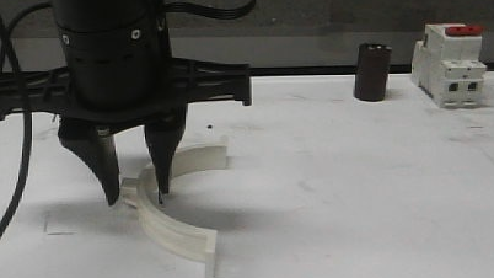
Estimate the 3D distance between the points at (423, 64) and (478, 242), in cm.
26.1
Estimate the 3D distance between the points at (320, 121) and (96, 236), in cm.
25.4
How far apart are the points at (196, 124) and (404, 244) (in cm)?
22.8
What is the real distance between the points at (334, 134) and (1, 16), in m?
0.352
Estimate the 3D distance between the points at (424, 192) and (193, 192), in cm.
17.1
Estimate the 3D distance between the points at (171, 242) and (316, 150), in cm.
18.2
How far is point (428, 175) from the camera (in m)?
0.470
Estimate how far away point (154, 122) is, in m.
0.365
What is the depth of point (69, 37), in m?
0.329
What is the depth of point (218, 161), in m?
0.471
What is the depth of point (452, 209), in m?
0.425
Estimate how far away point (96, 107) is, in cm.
35.3
